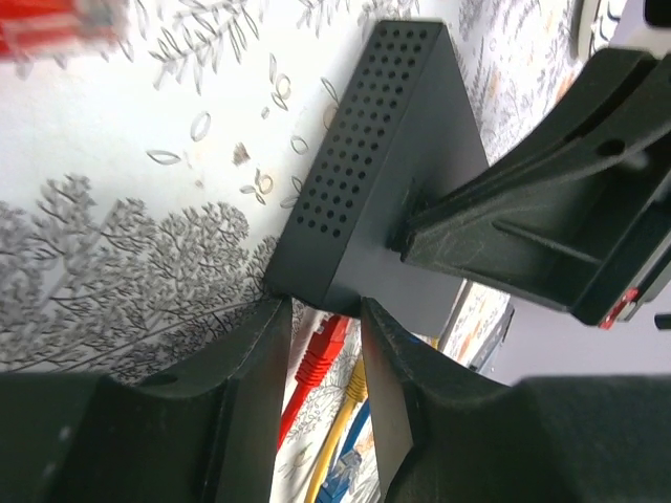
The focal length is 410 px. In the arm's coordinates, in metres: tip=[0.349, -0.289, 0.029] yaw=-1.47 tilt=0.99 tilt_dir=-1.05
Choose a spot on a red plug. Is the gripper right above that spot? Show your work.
Red plug: at (327, 341)
Where the gripper would land: (323, 305)
Error right in the image ≈ 0.003 m
Error up in the image ≈ -0.020 m
Image right, in the arm's axes = (cos(yaw), sin(yaw)) = (cos(-1.47), sin(-1.47)) = (0.101, -0.995)
Image up, in the arm's axes = (-sin(yaw), cos(yaw)) = (0.995, 0.101)
Move = error right · image right + error up · image up = 0.003 · (0.101, -0.995) + (-0.020) · (0.995, 0.101) = (-0.020, -0.005) m
Goal = tip + move = (0.349, -0.289) + (-0.020, -0.005) = (0.329, -0.294) m
Distance to move = √((-0.020)² + (-0.005)²) = 0.021 m
Lined up (within 0.02 m)? 0.021 ≥ 0.02, so no
